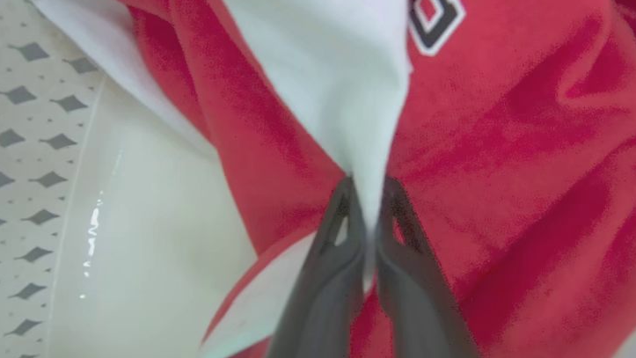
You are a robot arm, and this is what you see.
- Check whether the distance from the camera to pixel (x=201, y=152) exceeds 0.07 m. Return a boolean.
- true
- For this image, is pixel (x=77, y=340) less than 0.3 m away from the camera? Return a boolean.
- true
- what depth is pixel (x=183, y=193) at
- That's 0.169 m.
- the depth at pixel (x=73, y=70)?
- The camera is 0.156 m from pixel (x=73, y=70).
- How far is pixel (x=54, y=251) from where the picture was taken?
- About 0.171 m from the camera.
- Quick check: how far is pixel (x=165, y=180) from pixel (x=201, y=152)?
- roughly 0.016 m
- How far into the scene is pixel (x=102, y=184), counting from the camera?
- Approximately 0.170 m.
- What is the distance between the camera and pixel (x=165, y=180)?
- Pixel (x=165, y=180) sits about 0.169 m away.
